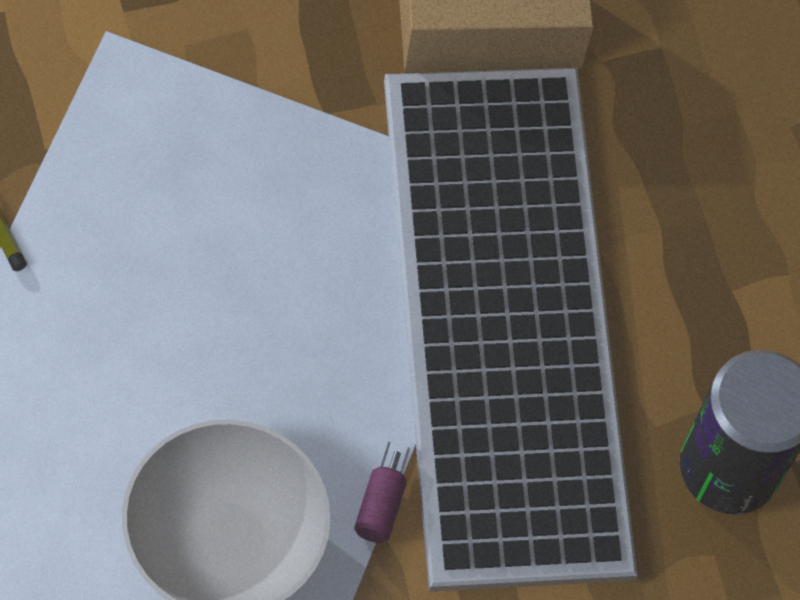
In camera coordinates, the can at pixel x=744, y=433 has a depth of 1.69 m.
Along the camera's viewing axis, the keyboard at pixel x=507, y=331 is 1.82 m out.
The scene depth at the bowl at pixel x=225, y=514 is 1.76 m.
The distance from the camera to pixel x=691, y=200 is 1.88 m.
Along the camera's viewing axis, the charger at pixel x=382, y=500 is 1.75 m out.
The estimated depth of pixel x=739, y=360 from the camera is 1.71 m.
